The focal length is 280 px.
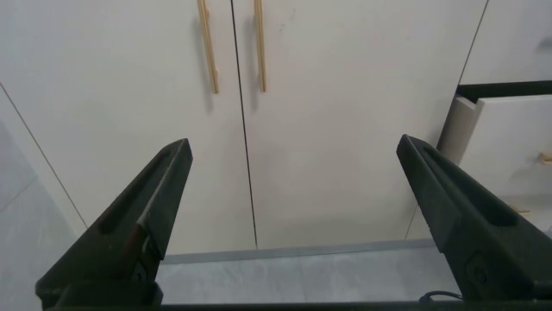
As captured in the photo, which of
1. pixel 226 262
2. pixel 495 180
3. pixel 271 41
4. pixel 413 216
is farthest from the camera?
pixel 226 262

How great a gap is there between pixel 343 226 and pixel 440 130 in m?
0.316

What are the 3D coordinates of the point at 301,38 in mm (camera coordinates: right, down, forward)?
(44, -195, 452)

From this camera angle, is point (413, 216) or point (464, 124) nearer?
point (464, 124)

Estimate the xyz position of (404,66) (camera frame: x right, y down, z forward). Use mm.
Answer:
(230, -163, 492)

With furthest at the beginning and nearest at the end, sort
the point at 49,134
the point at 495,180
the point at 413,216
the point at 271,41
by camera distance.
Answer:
the point at 413,216 > the point at 495,180 > the point at 49,134 > the point at 271,41

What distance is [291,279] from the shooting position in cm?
78.0

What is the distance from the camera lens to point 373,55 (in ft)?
1.564

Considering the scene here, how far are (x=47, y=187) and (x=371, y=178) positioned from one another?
69.0 centimetres

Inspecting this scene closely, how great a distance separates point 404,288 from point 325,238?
0.850ft

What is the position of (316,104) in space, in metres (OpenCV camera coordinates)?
(0.079, -0.101, 0.520)

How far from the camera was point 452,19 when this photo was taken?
17.86 inches

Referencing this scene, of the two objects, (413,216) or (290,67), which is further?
(413,216)

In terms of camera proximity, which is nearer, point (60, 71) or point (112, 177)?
point (60, 71)

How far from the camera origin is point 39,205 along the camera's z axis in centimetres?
57.2

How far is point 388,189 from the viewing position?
0.653 metres

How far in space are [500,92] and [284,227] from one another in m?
0.531

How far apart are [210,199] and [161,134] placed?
7.19 inches

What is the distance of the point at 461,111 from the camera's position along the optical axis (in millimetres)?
539

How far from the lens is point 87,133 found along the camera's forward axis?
51.8cm

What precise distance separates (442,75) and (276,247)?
0.541m

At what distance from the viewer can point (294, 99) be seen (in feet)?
1.674

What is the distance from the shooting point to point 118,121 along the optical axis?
0.509 metres
